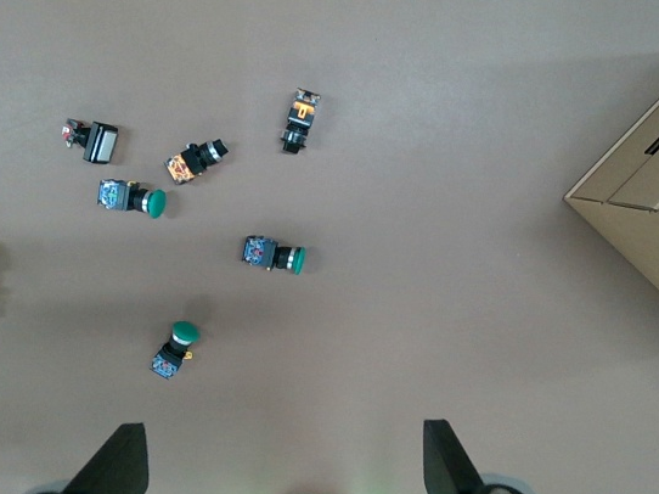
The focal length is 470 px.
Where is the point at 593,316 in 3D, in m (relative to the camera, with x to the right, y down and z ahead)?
(0.369, 0.098, 0.660)

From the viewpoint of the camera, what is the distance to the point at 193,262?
64.1 cm

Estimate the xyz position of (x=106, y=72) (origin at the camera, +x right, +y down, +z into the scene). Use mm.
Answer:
(-285, -223, 594)

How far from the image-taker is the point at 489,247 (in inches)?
25.21

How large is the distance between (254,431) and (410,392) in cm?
23.7

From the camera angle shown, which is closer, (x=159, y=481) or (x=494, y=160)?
(x=494, y=160)

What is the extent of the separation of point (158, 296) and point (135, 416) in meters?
0.194

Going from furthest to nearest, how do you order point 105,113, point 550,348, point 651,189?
point 550,348, point 105,113, point 651,189

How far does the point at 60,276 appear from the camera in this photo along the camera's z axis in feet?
2.112

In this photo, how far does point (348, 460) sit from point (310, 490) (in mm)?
79

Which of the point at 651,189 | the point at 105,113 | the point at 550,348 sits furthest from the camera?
the point at 550,348

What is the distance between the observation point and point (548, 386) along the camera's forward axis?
67.9 centimetres

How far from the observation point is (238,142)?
61.2cm

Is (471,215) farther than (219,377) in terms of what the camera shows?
No

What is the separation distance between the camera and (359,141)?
61.3 cm

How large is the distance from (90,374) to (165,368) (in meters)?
0.129

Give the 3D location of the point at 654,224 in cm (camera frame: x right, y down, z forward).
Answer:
(32.2, -2.2, 47.1)

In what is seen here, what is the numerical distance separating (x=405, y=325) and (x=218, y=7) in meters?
0.480

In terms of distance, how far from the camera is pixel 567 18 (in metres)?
0.588

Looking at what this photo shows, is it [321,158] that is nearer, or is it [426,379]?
[321,158]

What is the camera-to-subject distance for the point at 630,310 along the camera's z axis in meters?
0.659

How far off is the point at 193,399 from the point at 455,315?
39.7 centimetres

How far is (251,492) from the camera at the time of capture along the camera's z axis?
0.710 metres
